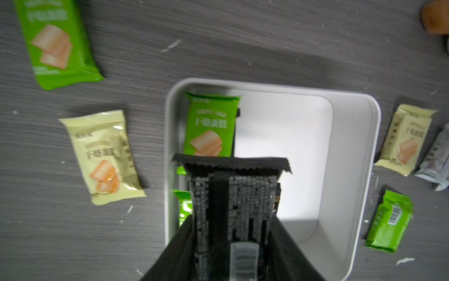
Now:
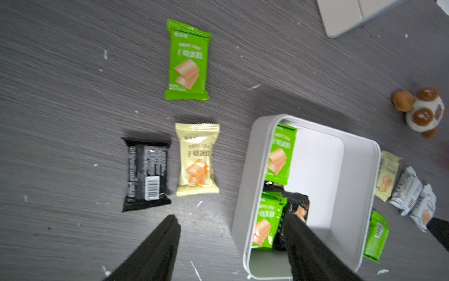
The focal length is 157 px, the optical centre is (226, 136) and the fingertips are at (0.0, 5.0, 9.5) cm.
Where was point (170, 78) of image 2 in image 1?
[32, 58]
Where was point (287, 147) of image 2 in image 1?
[221, 127]
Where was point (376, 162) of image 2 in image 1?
[374, 128]
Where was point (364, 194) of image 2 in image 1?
[357, 176]
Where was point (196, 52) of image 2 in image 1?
[56, 10]
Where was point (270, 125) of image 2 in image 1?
[170, 100]
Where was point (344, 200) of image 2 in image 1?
[334, 184]
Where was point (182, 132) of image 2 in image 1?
[73, 129]
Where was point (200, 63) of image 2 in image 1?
[68, 26]
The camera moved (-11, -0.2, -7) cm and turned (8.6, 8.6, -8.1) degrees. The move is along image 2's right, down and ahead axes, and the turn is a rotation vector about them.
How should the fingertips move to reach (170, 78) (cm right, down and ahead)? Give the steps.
Match in image 1: (32, 58)
Lens distortion: small
Corrected for the turn = (32, 58) rotated by (-8.6, -8.6, 8.1) degrees = (-5, 41)
Parallax in x = -5 − 170 = -175 px
Pixels from centre = -5 − 226 = -231 px
Depth = (focal length × move right − pixels from centre × move ahead) ÷ parallax = (157 × (-11) − (-231) × (-7)) ÷ (-175) = (-1727 − 1617) ÷ (-175) = -3344 ÷ (-175) = 19.1 cm
Right of the camera ≈ -6.7 cm
Down from the camera ≈ -6.7 cm
Offset = (right, down, depth) − fingertips = (-6.7, -6.7, 19.1) − (0.0, 5.0, 9.5) = (-6.7, -11.7, 9.6) cm
Between the fingers? no
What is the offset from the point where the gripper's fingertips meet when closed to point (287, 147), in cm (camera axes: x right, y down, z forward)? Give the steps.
Match in image 1: (221, 127)
Lens distortion: small
Corrected for the turn = (221, 127) rotated by (-8.6, -8.6, 8.1) degrees = (197, 148)
Parallax in x = 197 − 287 = -90 px
Pixels from centre = 197 − 226 = -29 px
Depth = (focal length × move right − pixels from centre × move ahead) ÷ parallax = (157 × (-11) − (-29) × (-7)) ÷ (-90) = (-1727 − 203) ÷ (-90) = -1930 ÷ (-90) = 21.4 cm
Right of the camera ≈ 8.3 cm
Down from the camera ≈ 1.3 cm
Offset = (right, down, depth) − fingertips = (8.3, 1.3, 21.4) − (0.0, 5.0, 9.5) = (8.3, -3.7, 11.9) cm
Between the fingers? no
